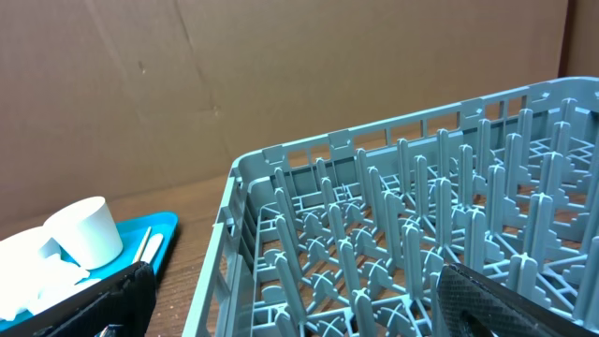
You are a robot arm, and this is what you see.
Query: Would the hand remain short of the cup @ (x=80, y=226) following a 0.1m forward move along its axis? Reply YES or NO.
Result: YES
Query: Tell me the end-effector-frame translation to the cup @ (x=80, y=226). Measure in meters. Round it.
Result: 0.28m left, 0.16m down and 0.25m forward
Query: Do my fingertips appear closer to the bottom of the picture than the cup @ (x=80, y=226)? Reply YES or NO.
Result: YES
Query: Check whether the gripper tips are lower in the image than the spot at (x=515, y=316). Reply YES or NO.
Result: NO
